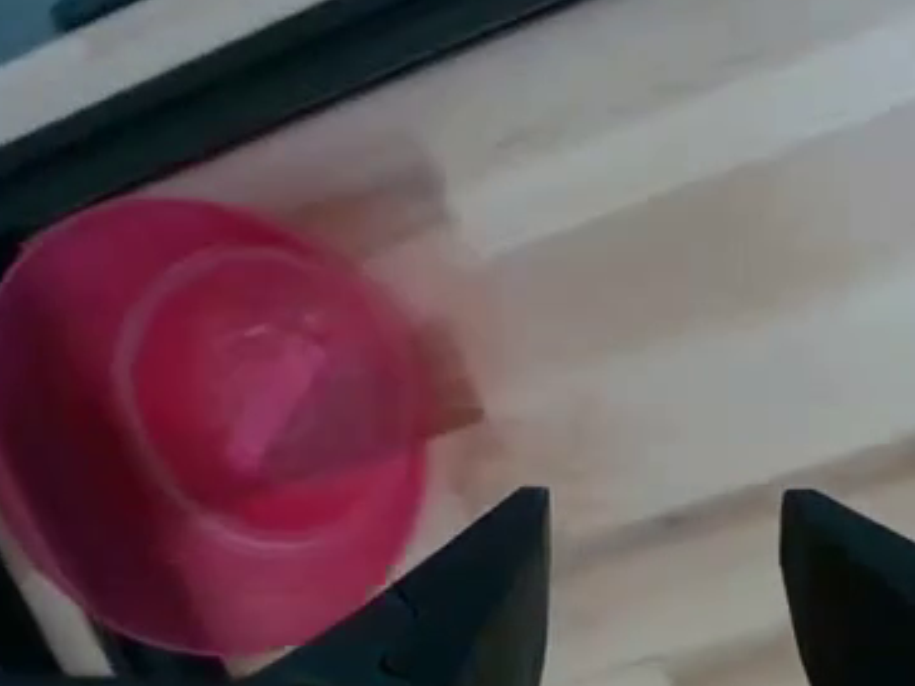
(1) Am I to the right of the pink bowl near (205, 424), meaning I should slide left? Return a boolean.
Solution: True
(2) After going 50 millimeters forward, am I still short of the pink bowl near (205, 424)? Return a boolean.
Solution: True
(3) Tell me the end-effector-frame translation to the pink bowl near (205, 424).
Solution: Left: 120 millimeters, down: 39 millimeters, forward: 125 millimeters
